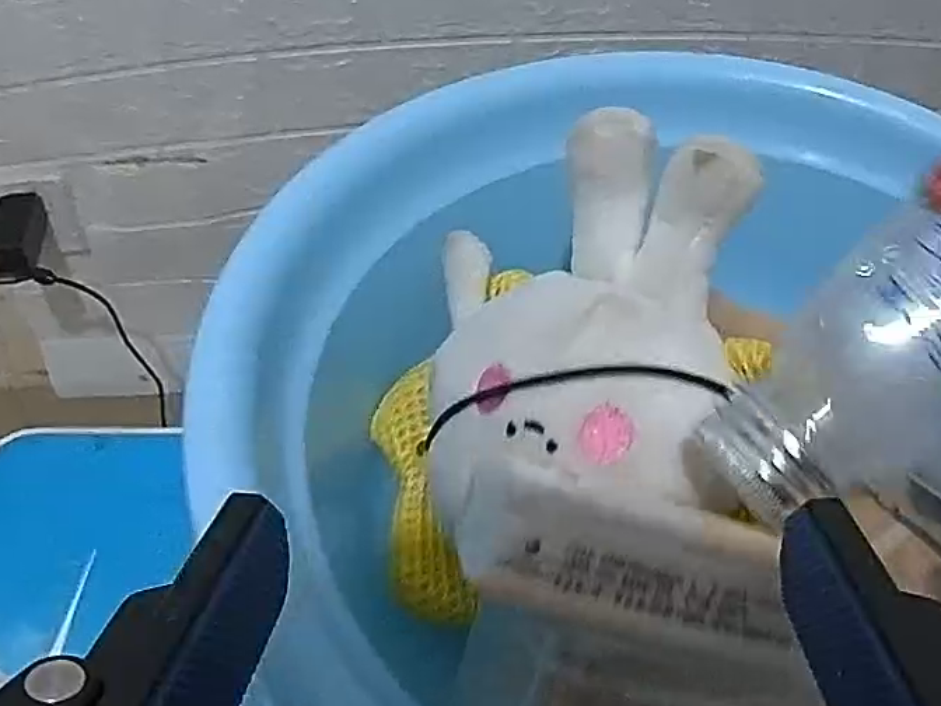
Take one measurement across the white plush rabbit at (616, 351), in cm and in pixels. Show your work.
Actual size ≈ 6.8 cm
Edges: (452, 327), (729, 369)
Apparent size = √((729 − 452)² + (369 − 327)²) = 280 px
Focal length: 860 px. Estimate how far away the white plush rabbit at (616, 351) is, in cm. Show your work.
Depth = focal length × actual size / apparent size = 860 × 6.8 / 280 = 20.9 cm
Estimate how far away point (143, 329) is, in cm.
80.7
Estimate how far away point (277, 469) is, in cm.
16.6
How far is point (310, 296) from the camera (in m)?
0.204
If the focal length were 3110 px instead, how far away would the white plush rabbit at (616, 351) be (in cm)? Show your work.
Depth = focal length × actual size / apparent size = 3110 × 6.8 / 280 = 75.5 cm
